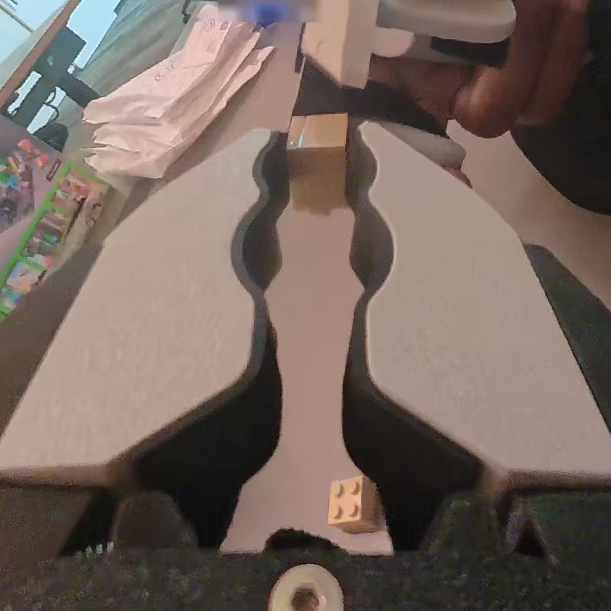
Question: For the spot at pixel (605, 120) and the spot at pixel (87, 532), which is farther from the camera?
Answer: The spot at pixel (605, 120).

Question: Give the 3D distance separating the spot at pixel (570, 220) and the spot at pixel (605, 120). (in millimetres)
Answer: 45 mm.

Question: How far does the spot at pixel (334, 357) lie from the point of view of this shot? (in millimetres)
Answer: 318 mm.

Question: Which is the more faraway one, the spot at pixel (25, 133) or the spot at pixel (570, 220)?
Answer: The spot at pixel (25, 133).

Question: What depth does the camera see the spot at pixel (555, 541) at? (in millimetres)
Answer: 63 mm.

Question: Next, the distance between the spot at pixel (87, 532) and the spot at pixel (25, 133). (in millimetres)
Answer: 675 mm.

Question: The spot at pixel (557, 485) — depth? (in millimetres)
Answer: 67 mm.

